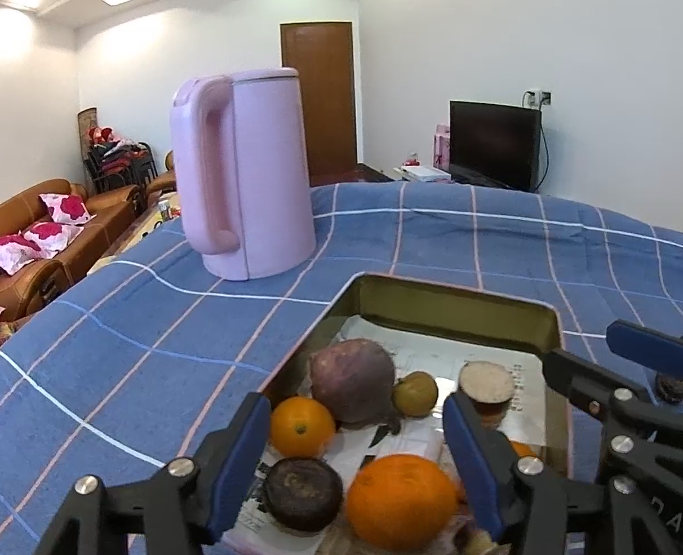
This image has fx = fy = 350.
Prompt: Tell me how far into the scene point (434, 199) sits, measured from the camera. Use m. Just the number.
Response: 0.41

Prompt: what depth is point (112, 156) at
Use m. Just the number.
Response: 2.98

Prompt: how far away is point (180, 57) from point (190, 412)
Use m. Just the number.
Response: 4.38

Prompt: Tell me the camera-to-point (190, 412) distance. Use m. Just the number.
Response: 0.20

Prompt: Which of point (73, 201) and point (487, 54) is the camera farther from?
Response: point (73, 201)

